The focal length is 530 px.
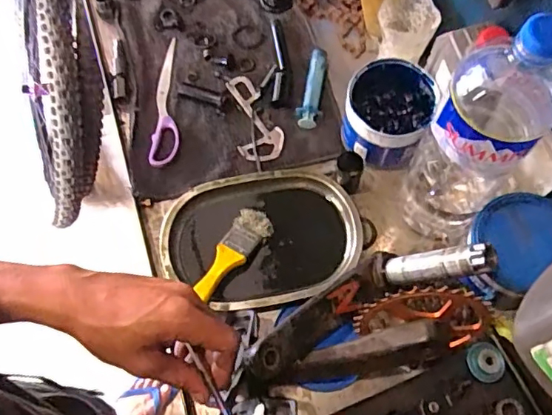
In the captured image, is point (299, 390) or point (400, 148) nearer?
point (299, 390)

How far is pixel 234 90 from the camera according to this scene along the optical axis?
69.6 centimetres

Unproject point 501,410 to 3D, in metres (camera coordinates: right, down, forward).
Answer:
(0.219, 0.197, 0.519)

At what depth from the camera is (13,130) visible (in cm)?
168.6

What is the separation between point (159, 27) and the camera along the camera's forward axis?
2.421 ft

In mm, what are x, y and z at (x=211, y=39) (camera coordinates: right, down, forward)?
(-87, -228, 728)

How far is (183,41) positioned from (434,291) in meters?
0.480

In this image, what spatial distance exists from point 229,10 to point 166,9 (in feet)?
0.286

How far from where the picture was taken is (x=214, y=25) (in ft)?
2.427

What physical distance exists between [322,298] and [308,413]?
0.124m

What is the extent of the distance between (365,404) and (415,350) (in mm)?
72

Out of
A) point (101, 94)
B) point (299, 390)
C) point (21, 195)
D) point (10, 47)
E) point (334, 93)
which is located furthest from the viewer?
point (21, 195)

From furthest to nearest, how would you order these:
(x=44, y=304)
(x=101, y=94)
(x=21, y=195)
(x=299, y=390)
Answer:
(x=21, y=195), (x=101, y=94), (x=299, y=390), (x=44, y=304)

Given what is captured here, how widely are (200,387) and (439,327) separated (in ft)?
0.730

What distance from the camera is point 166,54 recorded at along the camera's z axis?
714 millimetres

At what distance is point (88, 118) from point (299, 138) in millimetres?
592

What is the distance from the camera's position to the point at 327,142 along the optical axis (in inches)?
26.72

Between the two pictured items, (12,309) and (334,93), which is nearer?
(12,309)

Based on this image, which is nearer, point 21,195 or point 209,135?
point 209,135

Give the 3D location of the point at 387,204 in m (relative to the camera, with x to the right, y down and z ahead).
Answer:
(0.137, -0.004, 0.657)

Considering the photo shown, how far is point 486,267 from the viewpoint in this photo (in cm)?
48.5

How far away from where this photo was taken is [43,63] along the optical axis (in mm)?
1068

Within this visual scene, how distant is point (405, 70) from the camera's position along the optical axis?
2.033ft
